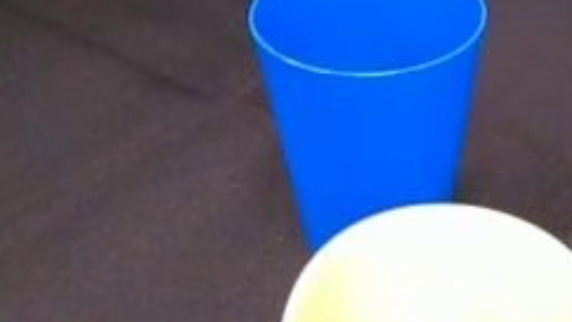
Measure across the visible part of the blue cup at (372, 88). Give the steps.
True size ≈ 5.7 cm
Edges: (272, 115), (476, 61)
Size in pixels = √((476 − 272)² + (115 − 61)²) = 211 px
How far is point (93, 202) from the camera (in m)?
0.311
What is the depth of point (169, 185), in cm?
31.7
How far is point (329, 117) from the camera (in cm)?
23.6
